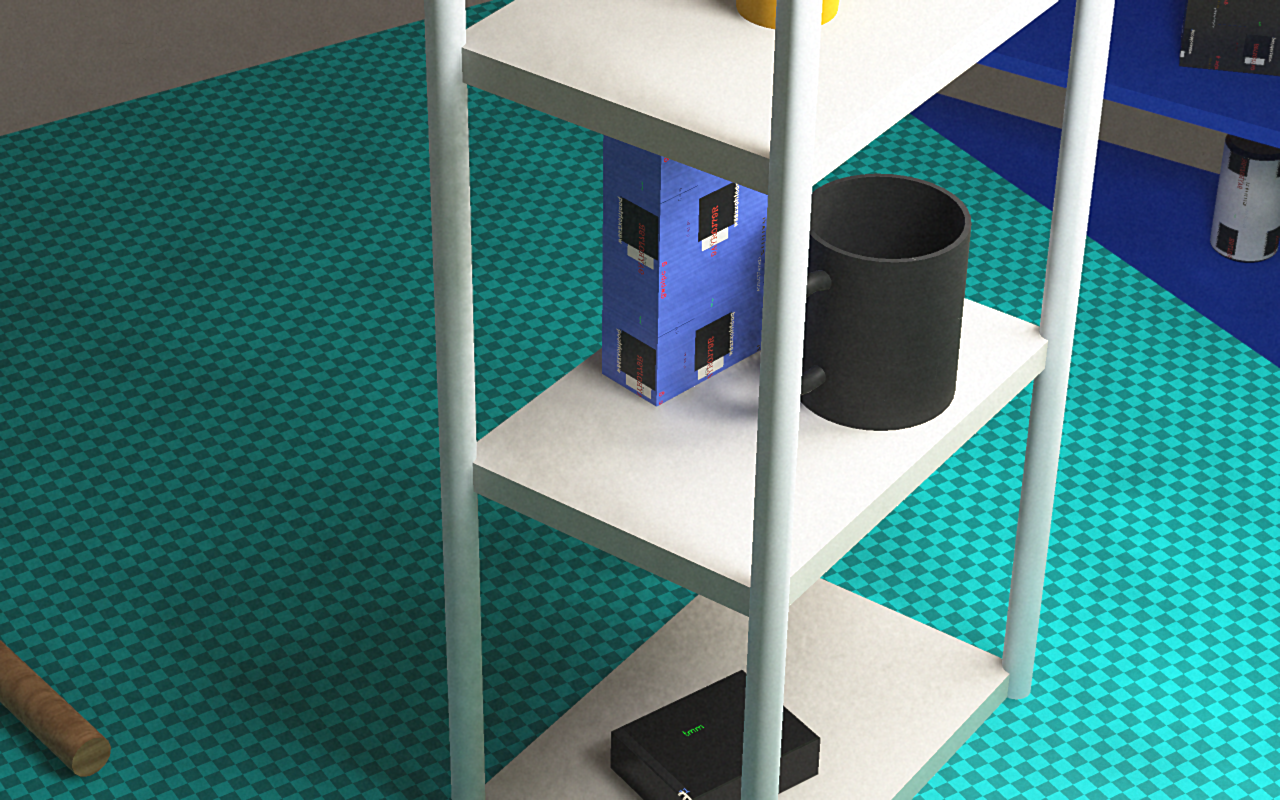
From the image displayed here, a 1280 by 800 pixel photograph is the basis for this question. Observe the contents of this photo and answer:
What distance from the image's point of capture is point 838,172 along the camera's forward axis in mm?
2093

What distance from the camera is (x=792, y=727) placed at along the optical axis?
151.9 cm

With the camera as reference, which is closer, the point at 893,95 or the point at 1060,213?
the point at 893,95

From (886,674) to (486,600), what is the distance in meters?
0.247

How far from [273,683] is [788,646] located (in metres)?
0.296

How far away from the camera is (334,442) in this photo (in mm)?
1805

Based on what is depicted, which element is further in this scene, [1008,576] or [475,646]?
[1008,576]

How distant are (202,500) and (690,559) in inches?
20.81

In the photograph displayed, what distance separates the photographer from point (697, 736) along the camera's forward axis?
1.512 meters

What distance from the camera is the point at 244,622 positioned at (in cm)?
165.7

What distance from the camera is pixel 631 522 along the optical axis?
52.67 inches

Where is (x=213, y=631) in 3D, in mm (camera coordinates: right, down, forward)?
(-250, 135, 1649)

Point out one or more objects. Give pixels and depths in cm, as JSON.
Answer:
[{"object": "mug", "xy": [883, 307], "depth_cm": 136.0}]

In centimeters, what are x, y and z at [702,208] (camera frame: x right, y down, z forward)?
(3.0, -9.3, 137.2)

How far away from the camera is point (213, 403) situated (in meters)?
1.839

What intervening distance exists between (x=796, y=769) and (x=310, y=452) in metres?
0.440

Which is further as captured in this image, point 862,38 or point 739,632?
point 739,632

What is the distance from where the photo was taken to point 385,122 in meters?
2.146
